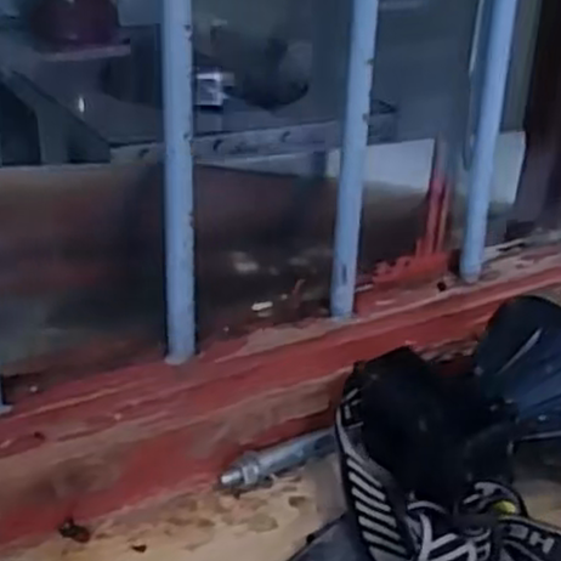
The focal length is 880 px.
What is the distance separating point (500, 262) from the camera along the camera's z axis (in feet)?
1.97

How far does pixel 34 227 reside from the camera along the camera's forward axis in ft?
1.81

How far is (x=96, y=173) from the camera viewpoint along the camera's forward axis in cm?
56.4

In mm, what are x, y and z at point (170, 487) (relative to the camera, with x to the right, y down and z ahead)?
(-56, 106, 451)

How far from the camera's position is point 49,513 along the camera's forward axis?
1.354 ft

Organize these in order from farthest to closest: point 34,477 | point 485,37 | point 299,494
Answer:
point 485,37 → point 299,494 → point 34,477

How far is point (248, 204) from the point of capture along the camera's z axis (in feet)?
1.82

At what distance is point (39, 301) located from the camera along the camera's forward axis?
559 millimetres

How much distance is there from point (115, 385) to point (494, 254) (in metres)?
0.31

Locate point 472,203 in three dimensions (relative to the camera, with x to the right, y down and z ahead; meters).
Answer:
(0.119, -0.047, 0.546)

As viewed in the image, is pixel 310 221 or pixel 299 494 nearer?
pixel 299 494

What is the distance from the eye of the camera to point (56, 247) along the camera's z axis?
561 millimetres

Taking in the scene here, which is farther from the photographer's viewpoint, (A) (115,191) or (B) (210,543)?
(A) (115,191)

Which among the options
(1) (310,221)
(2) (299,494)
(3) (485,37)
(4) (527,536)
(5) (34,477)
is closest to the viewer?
(4) (527,536)

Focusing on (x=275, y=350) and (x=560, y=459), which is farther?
(x=275, y=350)

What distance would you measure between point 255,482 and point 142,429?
0.208ft

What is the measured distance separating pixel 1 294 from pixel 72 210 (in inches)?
2.63

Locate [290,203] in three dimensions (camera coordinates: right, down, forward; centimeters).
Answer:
(0.7, -4.7, 55.3)

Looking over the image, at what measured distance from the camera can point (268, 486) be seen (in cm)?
45.6

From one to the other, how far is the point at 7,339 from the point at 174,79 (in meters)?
0.22

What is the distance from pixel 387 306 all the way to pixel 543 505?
151 millimetres

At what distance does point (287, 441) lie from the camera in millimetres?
478

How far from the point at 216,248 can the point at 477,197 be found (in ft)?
0.54
